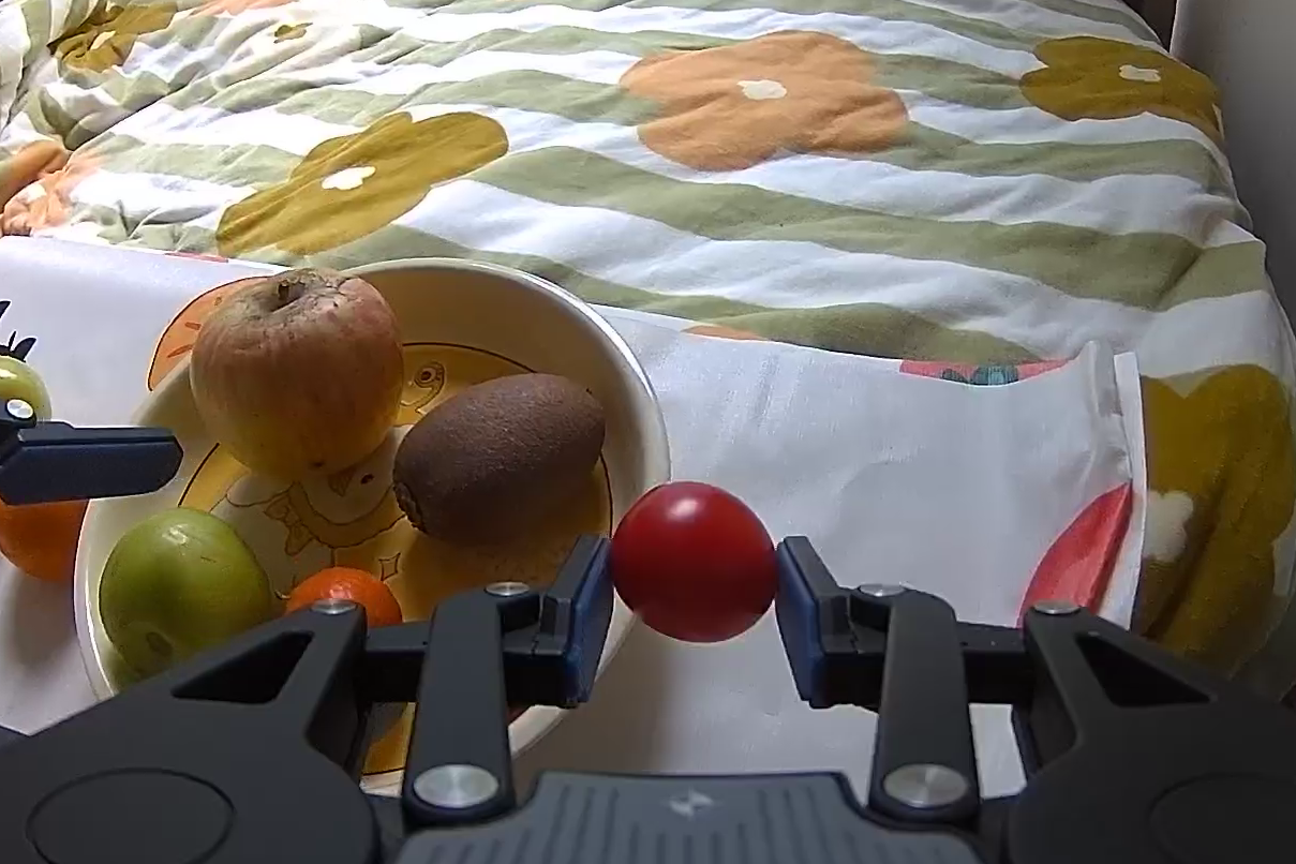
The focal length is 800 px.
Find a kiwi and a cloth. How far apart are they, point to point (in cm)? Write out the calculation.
Kiwi: at (501, 453), depth ≈ 21.3 cm
Cloth: at (889, 437), depth ≈ 25.6 cm
Offset across the image ≈ 11.7 cm
Depth offset = 25.6 - 21.3 = 4.3 cm
Straight-line distance = √(offset across the image² + depth offset²) = √(11.7² + 4.3²) = 12.5 cm
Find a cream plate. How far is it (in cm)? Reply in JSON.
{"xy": [644, 405], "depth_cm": 22.8}
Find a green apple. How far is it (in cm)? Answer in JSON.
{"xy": [182, 576], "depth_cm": 17.6}
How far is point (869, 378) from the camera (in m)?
0.275
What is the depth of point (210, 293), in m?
0.338
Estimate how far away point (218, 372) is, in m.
0.215
